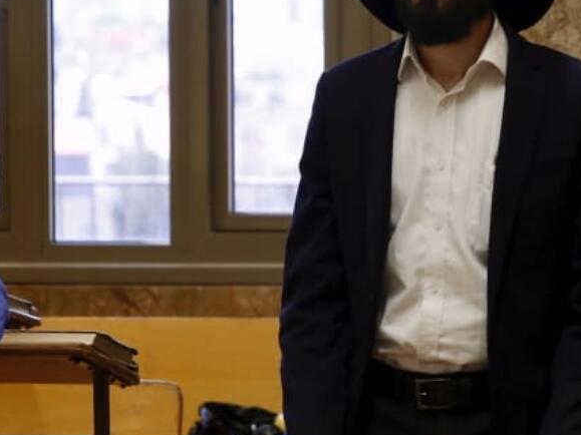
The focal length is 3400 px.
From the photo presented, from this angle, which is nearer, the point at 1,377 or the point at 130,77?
the point at 1,377

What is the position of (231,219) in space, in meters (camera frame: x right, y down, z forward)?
(-0.18, 0.00, 10.05)

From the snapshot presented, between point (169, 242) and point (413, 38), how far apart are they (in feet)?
17.5

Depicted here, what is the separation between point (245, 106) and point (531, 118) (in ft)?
18.2

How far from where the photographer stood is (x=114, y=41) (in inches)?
399

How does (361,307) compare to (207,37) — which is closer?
(361,307)

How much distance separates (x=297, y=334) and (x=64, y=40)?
218 inches

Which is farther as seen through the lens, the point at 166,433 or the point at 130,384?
the point at 166,433

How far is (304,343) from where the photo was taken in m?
4.65

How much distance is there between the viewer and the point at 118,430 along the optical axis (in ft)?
22.7

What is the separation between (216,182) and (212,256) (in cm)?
22

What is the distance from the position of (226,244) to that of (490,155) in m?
5.40

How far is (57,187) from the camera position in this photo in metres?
10.2

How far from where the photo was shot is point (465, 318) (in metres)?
4.54

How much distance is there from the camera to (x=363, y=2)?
5.19 metres

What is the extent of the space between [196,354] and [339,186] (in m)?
3.87

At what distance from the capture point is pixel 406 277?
4.60 m

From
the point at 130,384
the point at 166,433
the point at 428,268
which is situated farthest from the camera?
the point at 166,433

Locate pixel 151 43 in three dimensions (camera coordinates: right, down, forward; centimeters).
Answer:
(-41, -52, 1009)

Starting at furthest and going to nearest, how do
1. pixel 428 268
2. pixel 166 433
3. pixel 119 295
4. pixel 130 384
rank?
pixel 119 295 → pixel 166 433 → pixel 130 384 → pixel 428 268

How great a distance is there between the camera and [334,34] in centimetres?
995

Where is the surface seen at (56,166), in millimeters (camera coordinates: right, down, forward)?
(-703, -152, 10204)

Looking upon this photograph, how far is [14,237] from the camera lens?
10.1 m
